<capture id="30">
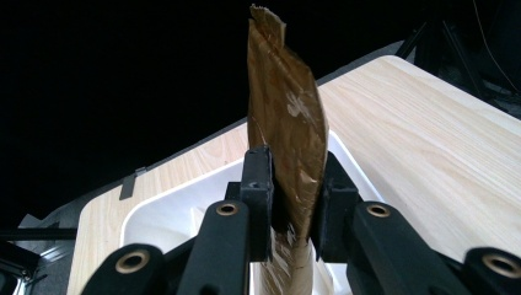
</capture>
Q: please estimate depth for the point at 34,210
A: 117.9 centimeters
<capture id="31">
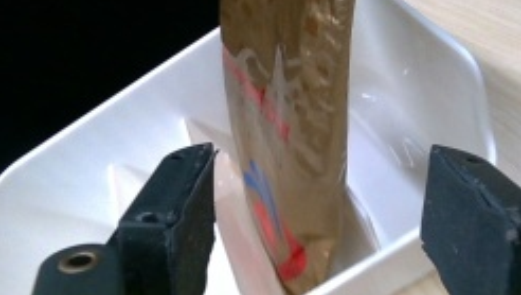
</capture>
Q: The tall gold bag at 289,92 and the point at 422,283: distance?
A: 11.5 centimeters
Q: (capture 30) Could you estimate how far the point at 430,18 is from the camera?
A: 103.4 centimeters
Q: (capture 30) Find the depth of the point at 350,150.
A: 36.3 centimeters
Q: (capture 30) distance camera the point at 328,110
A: 42.6 centimeters
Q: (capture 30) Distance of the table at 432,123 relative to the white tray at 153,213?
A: 36.4 centimeters
